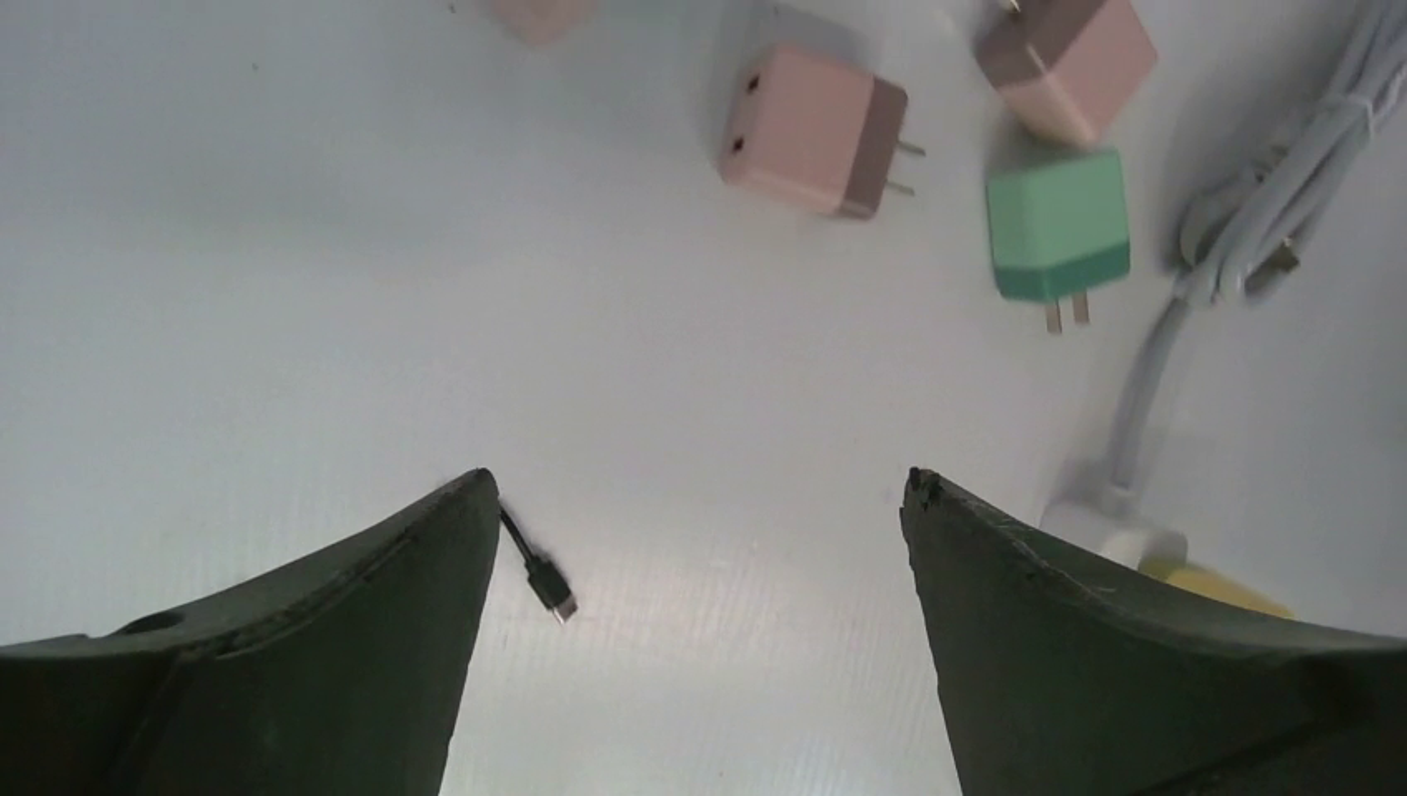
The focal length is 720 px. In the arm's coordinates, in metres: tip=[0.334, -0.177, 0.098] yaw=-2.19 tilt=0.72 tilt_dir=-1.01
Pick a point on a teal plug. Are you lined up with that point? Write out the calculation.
Teal plug: pixel (1057, 208)
Going straight down, the gripper lands at: (615, 398)
Gap right in the picture ≈ 0.145 m
Gap up in the picture ≈ 0.060 m
Picture right, in the arm's axes = (cos(yaw), sin(yaw)) = (cos(-2.19), sin(-2.19)) = (-0.580, -0.814)
Picture up, in the arm's axes = (-sin(yaw), cos(yaw)) = (0.814, -0.580)
Move = gap right · picture right + gap up · picture up = 0.145 · (-0.580, -0.814) + 0.060 · (0.814, -0.580) = (-0.035, -0.153) m
Target = tip + move = (0.334, -0.177) + (-0.035, -0.153) = (0.299, -0.330) m
Length of the move = √((-0.035)² + (-0.153)²) = 0.157 m
Lined up (within 0.02 m)? 0.157 ≥ 0.02, so no
